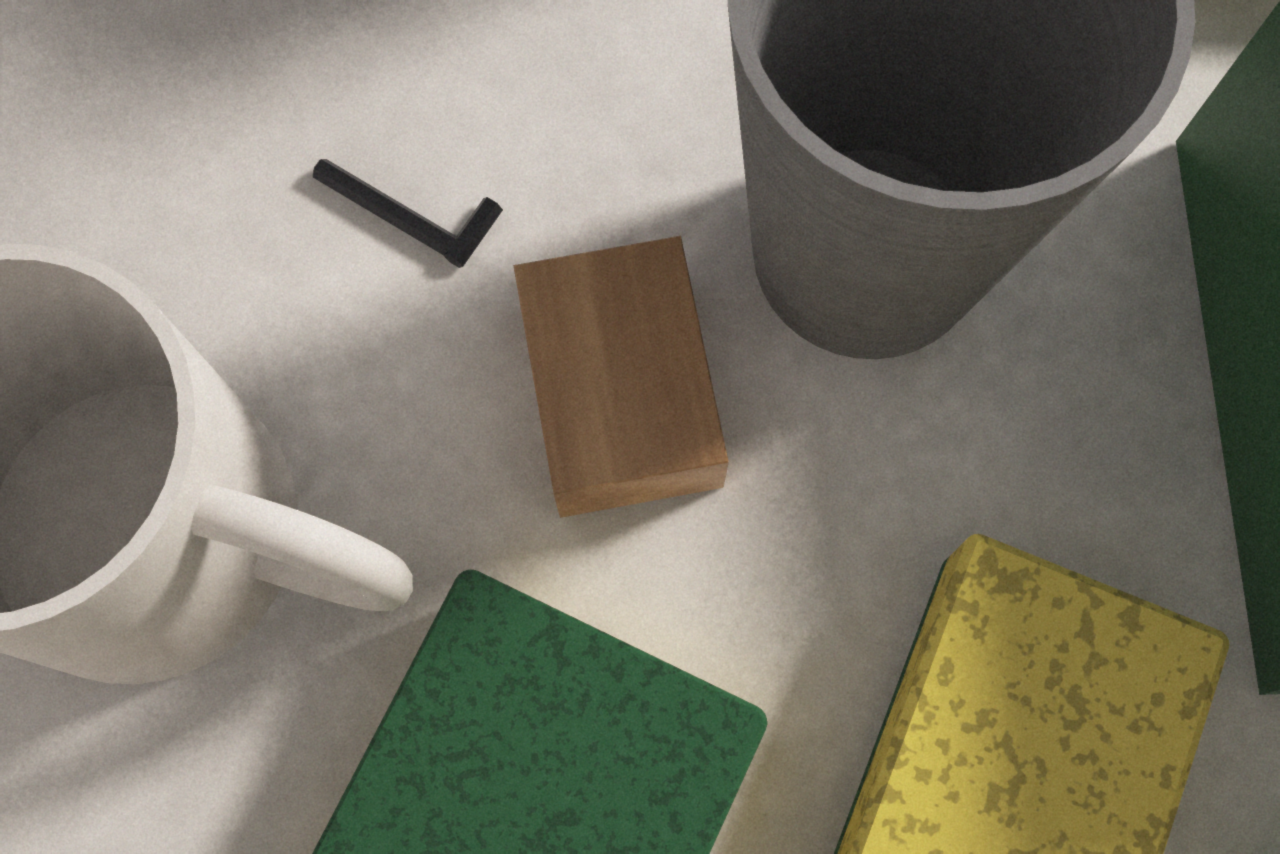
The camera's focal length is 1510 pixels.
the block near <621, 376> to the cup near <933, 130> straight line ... 3.7 in
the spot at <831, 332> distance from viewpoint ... 13.3 in
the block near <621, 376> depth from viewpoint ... 12.9 in
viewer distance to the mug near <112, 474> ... 13.5 in
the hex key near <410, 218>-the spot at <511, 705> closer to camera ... the spot at <511, 705>
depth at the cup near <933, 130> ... 13.8 in
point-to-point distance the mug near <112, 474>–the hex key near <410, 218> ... 3.6 in
